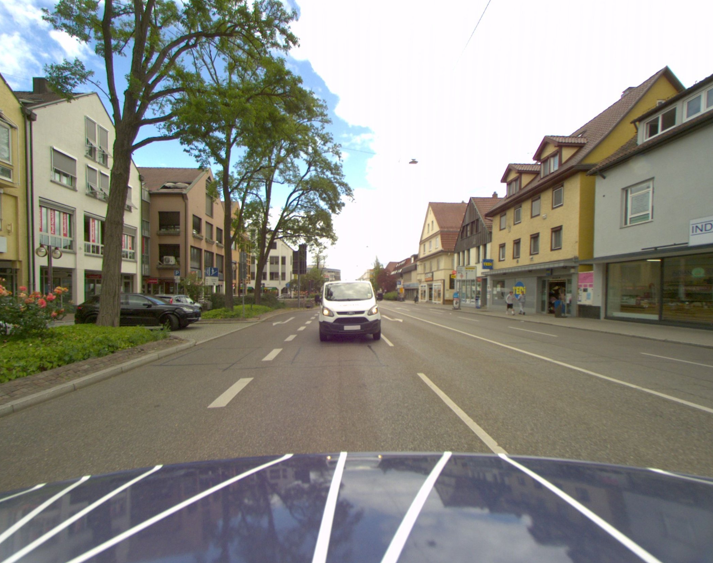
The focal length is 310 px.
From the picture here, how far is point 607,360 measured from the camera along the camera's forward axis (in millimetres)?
7605

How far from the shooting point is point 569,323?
16.5 meters

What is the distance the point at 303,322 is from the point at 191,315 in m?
5.93

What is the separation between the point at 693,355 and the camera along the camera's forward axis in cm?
873

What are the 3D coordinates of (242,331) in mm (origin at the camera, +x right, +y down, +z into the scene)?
(-5274, 2297, 13872)

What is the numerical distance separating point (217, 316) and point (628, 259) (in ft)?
67.3

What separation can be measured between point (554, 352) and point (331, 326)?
6.11m

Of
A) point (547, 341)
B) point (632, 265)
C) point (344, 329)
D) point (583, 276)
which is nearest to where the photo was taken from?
point (344, 329)

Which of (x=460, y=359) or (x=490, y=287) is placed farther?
(x=490, y=287)

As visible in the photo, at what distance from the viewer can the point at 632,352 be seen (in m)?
9.03

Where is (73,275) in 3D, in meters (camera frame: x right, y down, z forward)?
(-19.01, -0.40, 19.90)

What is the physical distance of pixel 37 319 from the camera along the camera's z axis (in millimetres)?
6099

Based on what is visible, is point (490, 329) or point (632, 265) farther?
point (632, 265)

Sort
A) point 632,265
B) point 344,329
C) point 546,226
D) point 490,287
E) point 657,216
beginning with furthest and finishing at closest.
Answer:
point 490,287 > point 546,226 > point 632,265 > point 657,216 > point 344,329

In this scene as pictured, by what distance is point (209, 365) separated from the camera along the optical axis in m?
7.26

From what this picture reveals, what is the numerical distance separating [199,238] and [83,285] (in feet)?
43.4

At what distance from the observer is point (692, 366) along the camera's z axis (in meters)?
7.11

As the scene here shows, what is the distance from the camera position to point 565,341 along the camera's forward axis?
10.7 m

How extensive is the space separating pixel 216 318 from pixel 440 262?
32870 mm

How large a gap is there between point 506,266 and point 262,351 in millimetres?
23636

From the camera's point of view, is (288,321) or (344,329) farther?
(288,321)

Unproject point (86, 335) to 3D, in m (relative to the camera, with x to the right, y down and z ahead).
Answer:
(-6.82, 1.38, 7.43)

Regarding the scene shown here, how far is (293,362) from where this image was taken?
7309mm
